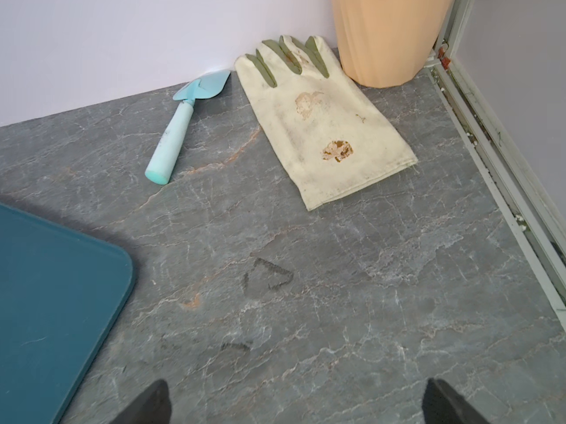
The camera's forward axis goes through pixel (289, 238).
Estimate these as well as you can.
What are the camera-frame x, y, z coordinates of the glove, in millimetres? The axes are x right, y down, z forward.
(49, -89, 332)
